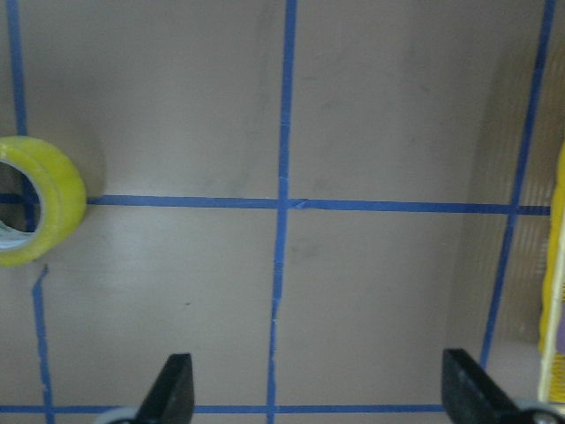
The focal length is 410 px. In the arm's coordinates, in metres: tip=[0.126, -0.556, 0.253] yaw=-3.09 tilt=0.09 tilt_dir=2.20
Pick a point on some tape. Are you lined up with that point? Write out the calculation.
Tape: at (51, 172)
Spot straight below the gripper: (285, 226)
Error right in the image ≈ -0.199 m
Error up in the image ≈ 0.062 m
Image right, in the arm's axes = (cos(yaw), sin(yaw)) = (cos(-3.09), sin(-3.09)) = (-0.999, -0.052)
Image up, in the arm's axes = (-sin(yaw), cos(yaw)) = (0.052, -0.999)
Move = error right · image right + error up · image up = -0.199 · (-0.999, -0.052) + 0.062 · (0.052, -0.999) = (0.202, -0.052) m
New position = tip + move = (0.126, -0.556) + (0.202, -0.052) = (0.328, -0.608) m
Length of the move = √(0.202² + (-0.052)²) = 0.209 m
Lined up (within 0.02 m)? 0.209 ≥ 0.02, so no
